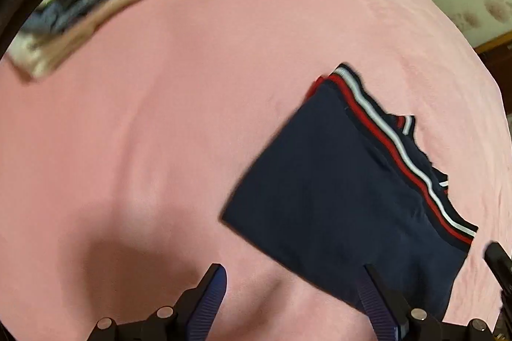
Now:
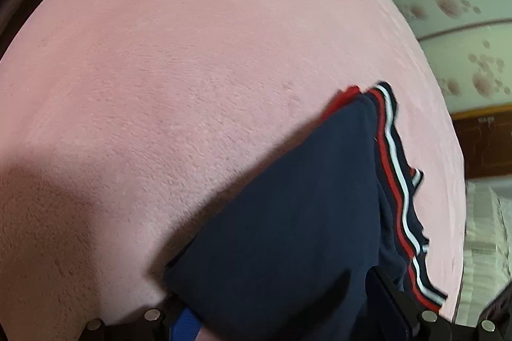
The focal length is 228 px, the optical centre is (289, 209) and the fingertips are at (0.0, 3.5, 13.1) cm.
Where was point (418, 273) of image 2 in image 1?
[441, 206]
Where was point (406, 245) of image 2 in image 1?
[416, 180]
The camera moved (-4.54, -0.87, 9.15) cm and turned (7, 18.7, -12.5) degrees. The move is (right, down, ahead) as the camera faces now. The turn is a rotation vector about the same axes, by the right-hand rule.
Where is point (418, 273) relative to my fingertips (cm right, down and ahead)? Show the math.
Match in image 1: (441, 206)
Lens distortion: significant, but it mostly cancels in the depth
With the camera's turn undone = (441, 206) rotated by (-7, -18.7, 12.5) degrees = (346, 254)
Parallax in x = 346 - 418 = -72 px
Pixels from centre = 346 - 289 = 57 px
Depth = (focal length * move right - pixels from centre * move ahead) / parallax = (228 * (-4.54) - 57 * 9.15) / (-72) = (-1035.12 - 521.55) / (-72) = -1556.67 / (-72) = 21.6 cm
Right of the camera: about 14.2 cm
Down from the camera: about 7.1 cm
Offset = (right, down, depth) - fingertips = (14.2, 7.1, 21.6) - (0.0, 3.5, 13.1) = (14.2, 3.6, 8.5) cm
Between the fingers? no
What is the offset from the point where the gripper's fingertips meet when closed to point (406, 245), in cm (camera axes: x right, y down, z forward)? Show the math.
Match in image 1: (416, 180)
Lens distortion: significant, but it mostly cancels in the depth
With the camera's turn undone = (416, 180) rotated by (-7, -18.7, 12.5) degrees = (331, 227)
Parallax in x = 331 - 406 = -75 px
Pixels from centre = 331 - 289 = 42 px
Depth = (focal length * move right - pixels from centre * move ahead) / parallax = (228 * (-4.54) - 42 * 9.15) / (-75) = (-1035.12 - 384.3) / (-75) = -1419.42 / (-75) = 18.9 cm
Right of the camera: about 10.8 cm
Down from the camera: about 3.3 cm
Offset = (right, down, depth) - fingertips = (10.8, 3.3, 18.9) - (0.0, 3.5, 13.1) = (10.8, -0.2, 5.8) cm
Between the fingers? no
